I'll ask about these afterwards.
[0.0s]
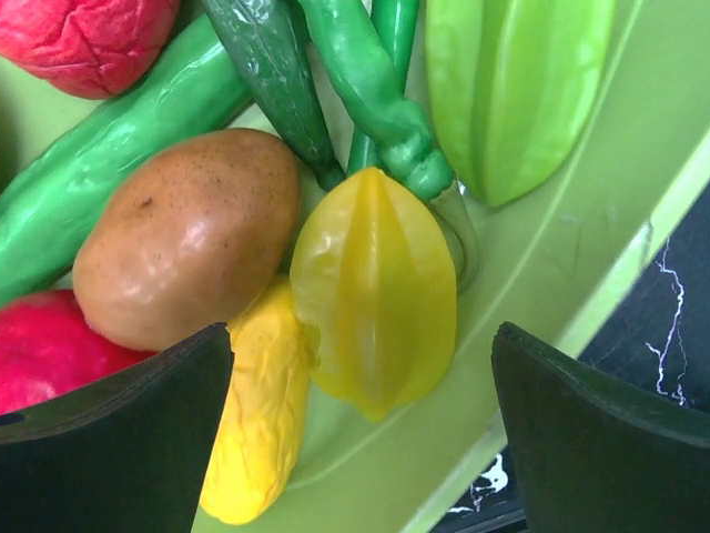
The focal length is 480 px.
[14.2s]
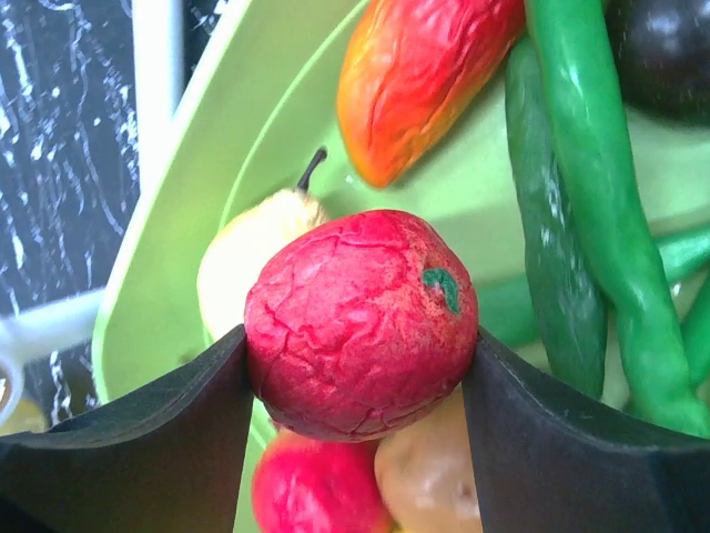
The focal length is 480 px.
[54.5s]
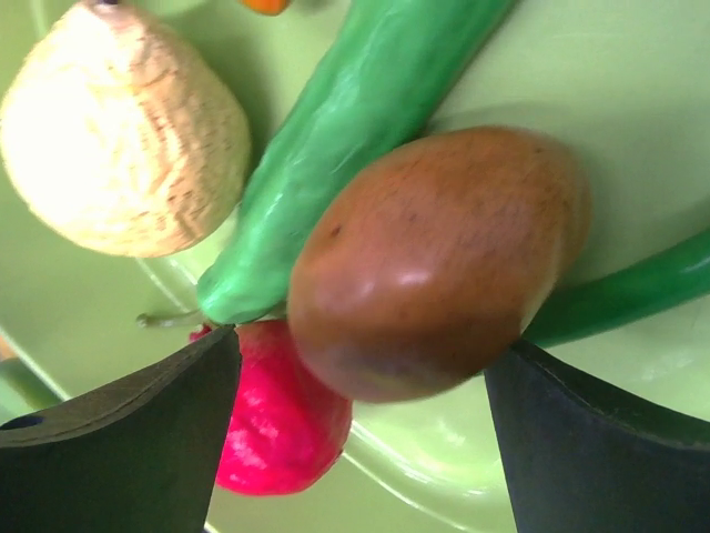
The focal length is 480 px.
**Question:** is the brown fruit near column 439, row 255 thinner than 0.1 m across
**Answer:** yes

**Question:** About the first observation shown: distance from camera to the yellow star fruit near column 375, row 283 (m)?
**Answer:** 0.153

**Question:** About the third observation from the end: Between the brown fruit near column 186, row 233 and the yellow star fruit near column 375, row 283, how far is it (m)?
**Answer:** 0.059

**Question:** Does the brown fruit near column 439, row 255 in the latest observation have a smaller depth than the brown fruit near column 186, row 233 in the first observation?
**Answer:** yes

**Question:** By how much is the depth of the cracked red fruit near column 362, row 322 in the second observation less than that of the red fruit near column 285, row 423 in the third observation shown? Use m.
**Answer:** 0.063

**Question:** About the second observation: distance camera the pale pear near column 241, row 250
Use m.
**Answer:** 0.205

